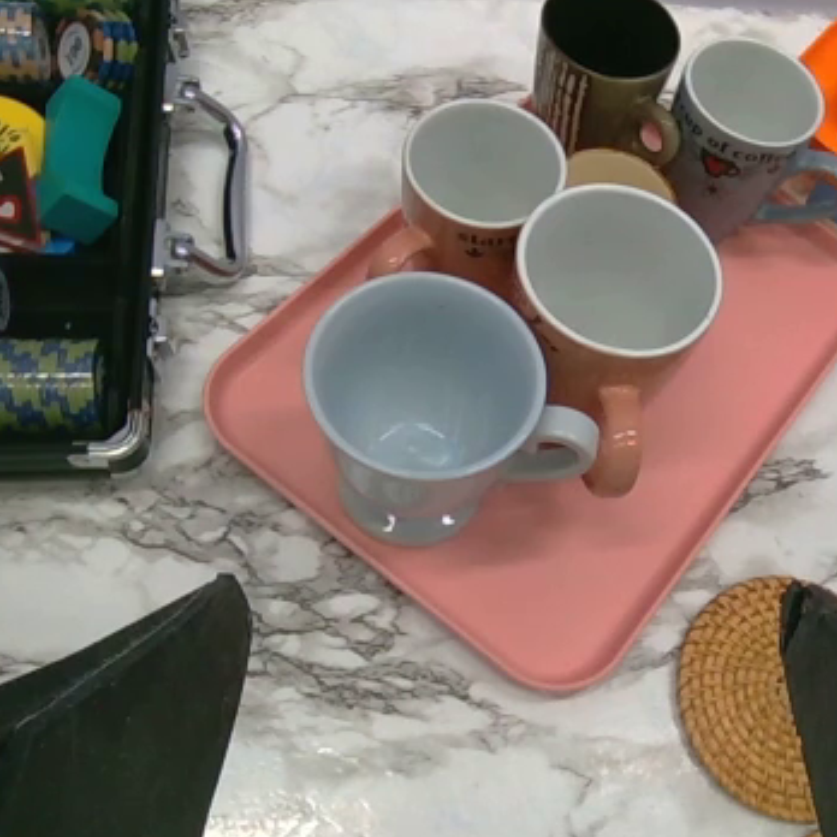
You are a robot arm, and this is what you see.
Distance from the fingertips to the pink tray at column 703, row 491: thirty-one centimetres.
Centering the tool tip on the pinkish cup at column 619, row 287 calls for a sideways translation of three centimetres to the right.
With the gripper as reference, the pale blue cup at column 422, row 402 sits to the left.
